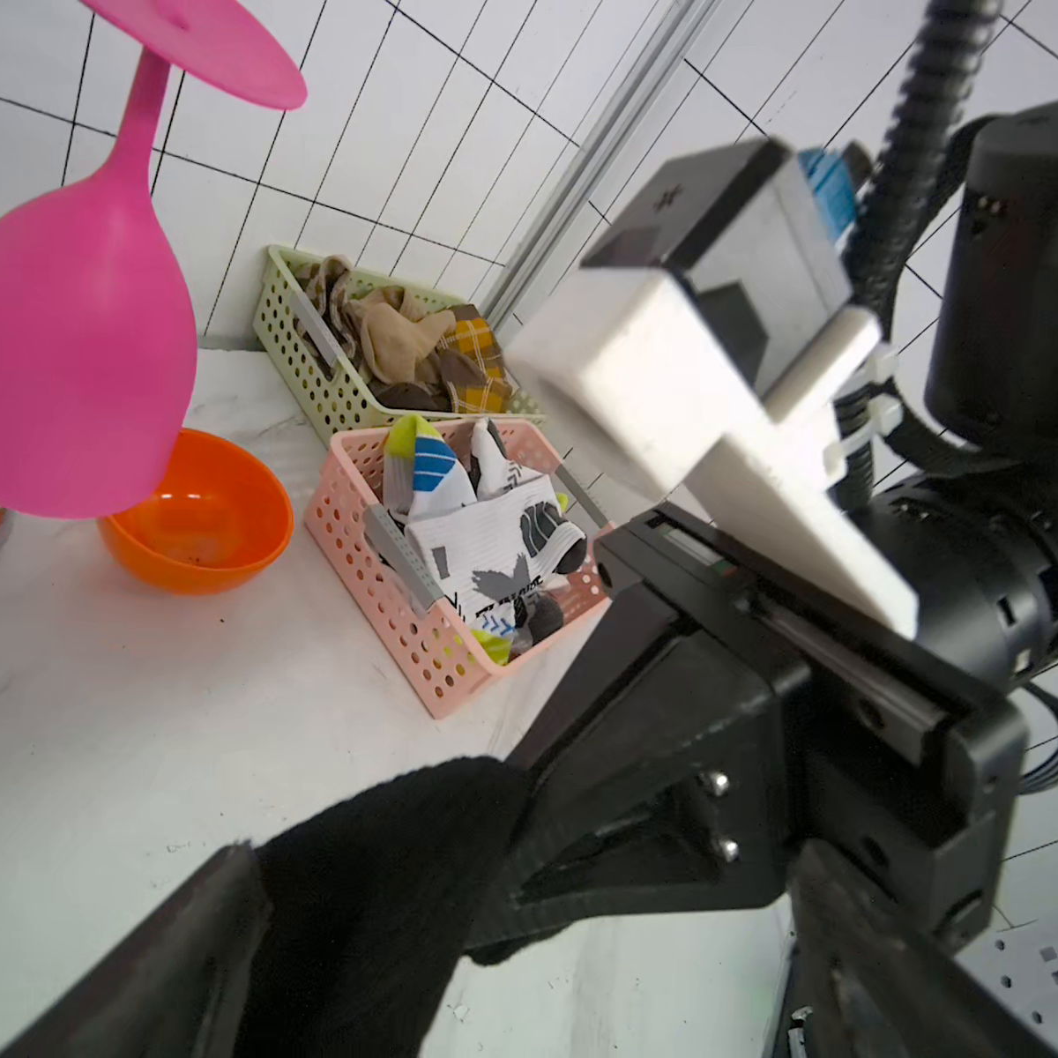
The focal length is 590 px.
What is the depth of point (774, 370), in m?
0.088
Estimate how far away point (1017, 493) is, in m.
0.145
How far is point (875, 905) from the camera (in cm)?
7.0
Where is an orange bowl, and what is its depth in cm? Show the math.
Location: (205, 542)
Edges: (146, 584), (260, 461)
Apparent size = √((260 - 146)² + (584 - 461)²) = 168 px
Physical size ≈ 10.9 cm
Distance from the camera = focal length × physical size / apparent size = 590 × 10.9 / 168 = 38.3 cm
